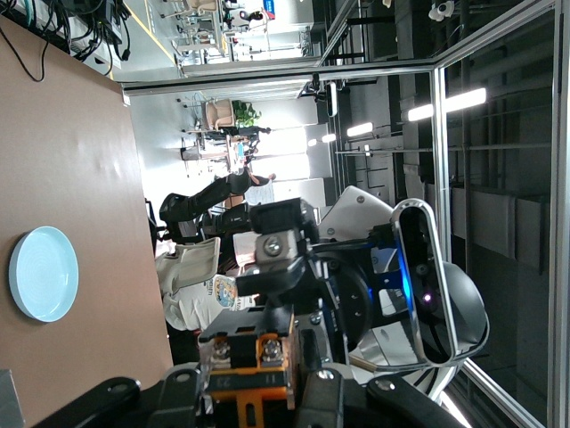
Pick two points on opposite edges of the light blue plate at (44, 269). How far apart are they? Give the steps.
Actual size ≈ 18.0 cm
Edge pixels: (43, 226), (43, 321)
Size in the image = 321 − 226 = 95 px
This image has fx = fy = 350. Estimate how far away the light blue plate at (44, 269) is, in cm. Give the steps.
Depth = focal length × actual size ÷ size in the image = 350 × 18.0 ÷ 95 = 66.3 cm
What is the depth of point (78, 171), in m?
0.86
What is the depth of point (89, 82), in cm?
96.8
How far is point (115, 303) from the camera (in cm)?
99.1
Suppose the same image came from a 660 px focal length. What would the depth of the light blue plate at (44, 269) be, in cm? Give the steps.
Depth = focal length × actual size ÷ size in the image = 660 × 18.0 ÷ 95 = 125.1 cm
